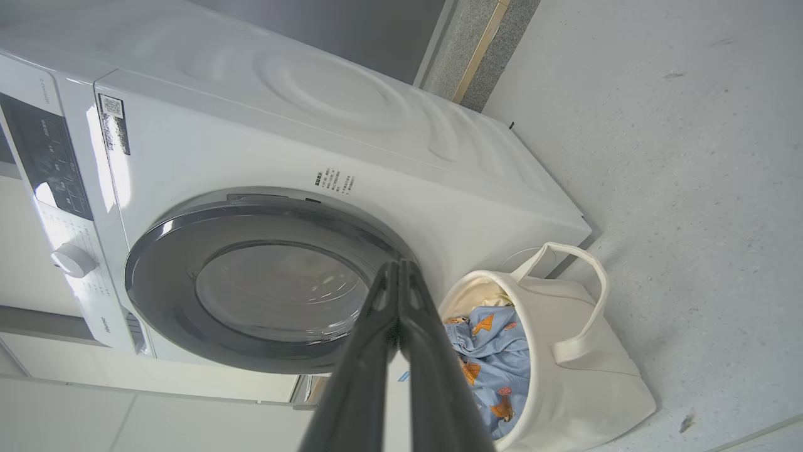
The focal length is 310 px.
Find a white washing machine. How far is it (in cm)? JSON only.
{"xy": [246, 170], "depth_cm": 38.8}
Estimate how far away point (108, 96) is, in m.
0.320
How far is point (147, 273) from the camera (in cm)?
45.1
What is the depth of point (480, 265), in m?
0.551
